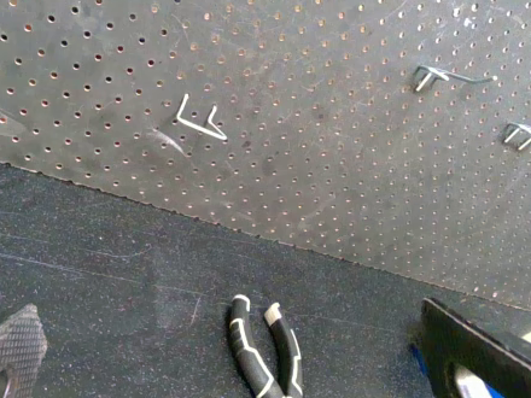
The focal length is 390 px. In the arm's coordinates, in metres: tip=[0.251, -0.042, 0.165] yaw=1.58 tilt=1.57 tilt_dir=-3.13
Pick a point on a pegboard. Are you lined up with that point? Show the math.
Pegboard: at (29, 64)
Going straight down, the gripper lands: below the image
Gap right in the image ≈ -0.151 m
Gap up in the image ≈ 0.224 m
Image right, in the arm's axes = (cos(yaw), sin(yaw)) = (cos(1.58), sin(1.58)) = (-0.009, 1.000)
Image up, in the arm's axes = (-sin(yaw), cos(yaw)) = (-1.000, -0.009)
Move = gap right × image right + gap up × image up = -0.151 × (-0.009, 1.000) + 0.224 × (-1.000, -0.009) = (-0.223, -0.153) m
Goal = tip + move = (0.251, -0.042) + (-0.223, -0.153) = (0.028, -0.195) m
Length of the move = √((-0.223)² + (-0.153)²) = 0.270 m
Lined up (within 0.02 m)? 0.270 ≥ 0.02, so no
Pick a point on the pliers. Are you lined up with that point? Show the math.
Pliers: at (286, 360)
Going straight down, the gripper lands: below the image
Gap right in the image ≈ 0.123 m
Gap up in the image ≈ 0.138 m
Image right, in the arm's axes = (cos(yaw), sin(yaw)) = (cos(1.58), sin(1.58)) = (-0.009, 1.000)
Image up, in the arm's axes = (-sin(yaw), cos(yaw)) = (-1.000, -0.009)
Move = gap right × image right + gap up × image up = 0.123 × (-0.009, 1.000) + 0.138 × (-1.000, -0.009) = (-0.139, 0.122) m
Goal = tip + move = (0.251, -0.042) + (-0.139, 0.122) = (0.112, 0.080) m
Length of the move = √((-0.139)² + 0.122²) = 0.185 m
Lined up (within 0.02 m)? 0.185 ≥ 0.02, so no
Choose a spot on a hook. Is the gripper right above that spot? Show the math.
Hook: at (190, 124)
Going straight down, the gripper lands: below the image
Gap right in the image ≈ -0.022 m
Gap up in the image ≈ 0.264 m
Image right, in the arm's axes = (cos(yaw), sin(yaw)) = (cos(1.58), sin(1.58)) = (-0.009, 1.000)
Image up, in the arm's axes = (-sin(yaw), cos(yaw)) = (-1.000, -0.009)
Move = gap right × image right + gap up × image up = -0.022 × (-0.009, 1.000) + 0.264 × (-1.000, -0.009) = (-0.264, -0.024) m
Goal = tip + move = (0.251, -0.042) + (-0.264, -0.024) = (-0.013, -0.066) m
Length of the move = √((-0.264)² + (-0.024)²) = 0.265 m
Lined up (within 0.02 m)? 0.265 ≥ 0.02, so no
